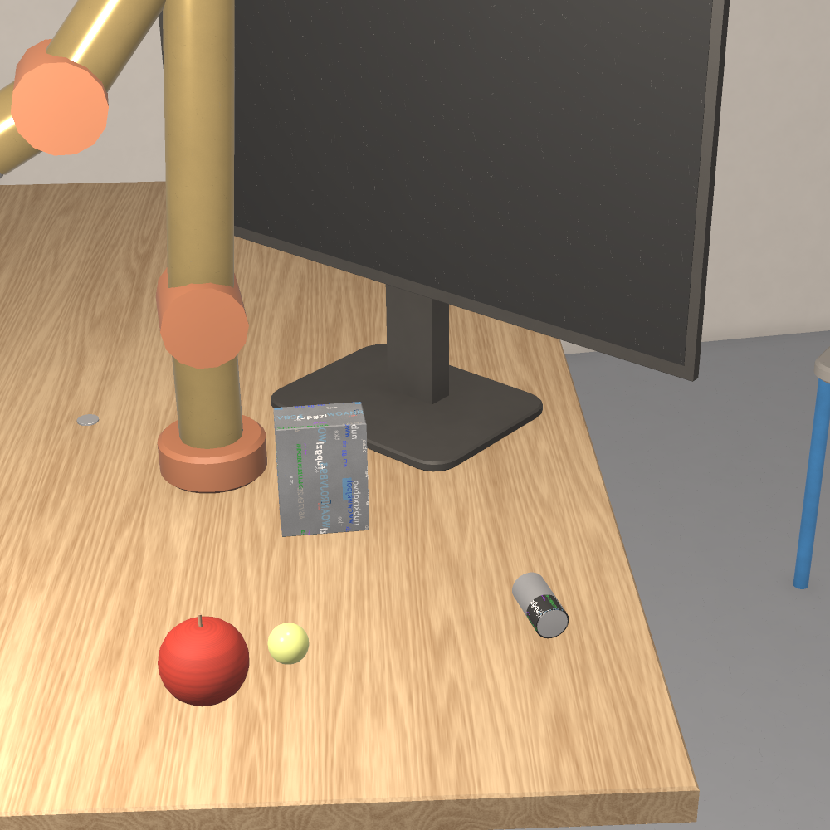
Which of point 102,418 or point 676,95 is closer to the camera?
point 676,95

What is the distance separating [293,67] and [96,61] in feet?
0.88

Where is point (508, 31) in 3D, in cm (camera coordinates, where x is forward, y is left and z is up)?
(118.7, -7.3, 30.2)

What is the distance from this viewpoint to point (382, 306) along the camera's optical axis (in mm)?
1644

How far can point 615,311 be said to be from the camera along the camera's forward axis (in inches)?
47.91

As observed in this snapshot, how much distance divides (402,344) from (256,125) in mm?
247

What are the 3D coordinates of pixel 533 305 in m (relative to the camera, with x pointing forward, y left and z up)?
(1.272, -0.100, 0.093)

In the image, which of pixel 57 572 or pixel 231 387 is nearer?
pixel 57 572

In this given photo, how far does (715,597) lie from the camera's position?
2807 mm

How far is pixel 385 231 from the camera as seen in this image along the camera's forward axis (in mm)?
1355

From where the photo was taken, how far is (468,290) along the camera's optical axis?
1.31 metres

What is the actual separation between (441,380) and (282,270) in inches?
15.73

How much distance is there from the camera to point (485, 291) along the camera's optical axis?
130.2cm

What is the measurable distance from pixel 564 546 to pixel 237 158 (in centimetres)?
51.7

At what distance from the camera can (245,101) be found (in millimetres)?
1414

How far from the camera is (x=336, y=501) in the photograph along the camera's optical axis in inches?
47.84

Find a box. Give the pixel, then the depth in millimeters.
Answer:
[322, 468], 1199 millimeters

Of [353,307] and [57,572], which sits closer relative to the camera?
[57,572]

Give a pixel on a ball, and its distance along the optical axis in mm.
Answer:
(288,643), 1055 mm
